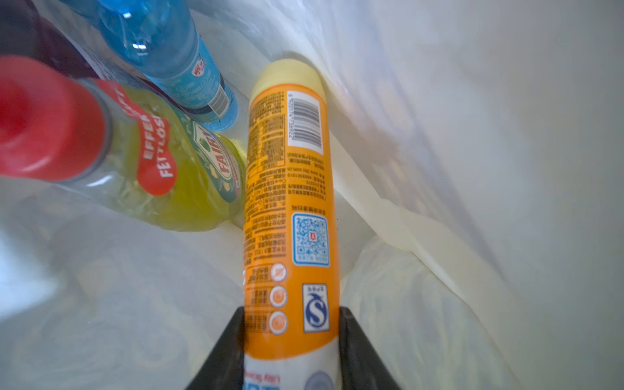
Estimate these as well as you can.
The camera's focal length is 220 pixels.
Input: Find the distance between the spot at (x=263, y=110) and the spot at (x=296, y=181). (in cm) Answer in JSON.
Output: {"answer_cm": 4.0}
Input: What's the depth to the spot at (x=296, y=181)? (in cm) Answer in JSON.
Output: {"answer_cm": 10.0}
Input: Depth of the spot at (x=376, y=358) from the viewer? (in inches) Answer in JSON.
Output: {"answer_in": 2.6}
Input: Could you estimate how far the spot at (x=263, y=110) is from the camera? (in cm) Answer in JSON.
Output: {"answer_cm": 11.2}
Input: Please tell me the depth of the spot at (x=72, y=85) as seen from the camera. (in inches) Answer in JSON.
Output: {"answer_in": 2.8}
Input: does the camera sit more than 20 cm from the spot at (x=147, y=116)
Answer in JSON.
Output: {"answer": false}
